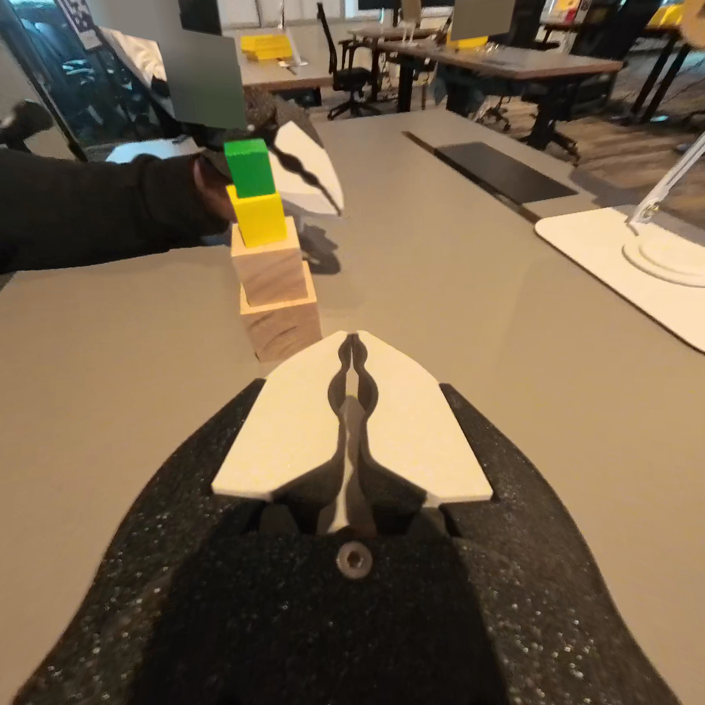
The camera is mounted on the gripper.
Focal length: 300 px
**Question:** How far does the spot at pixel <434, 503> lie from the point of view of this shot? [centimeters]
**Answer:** 6.1

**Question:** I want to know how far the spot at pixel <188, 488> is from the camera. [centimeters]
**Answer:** 6.3

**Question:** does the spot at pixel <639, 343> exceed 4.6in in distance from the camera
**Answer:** yep

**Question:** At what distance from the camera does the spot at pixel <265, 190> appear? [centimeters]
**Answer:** 15.9

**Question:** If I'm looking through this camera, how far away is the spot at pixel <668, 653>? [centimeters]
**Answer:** 12.1

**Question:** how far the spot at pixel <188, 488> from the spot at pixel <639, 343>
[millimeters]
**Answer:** 306

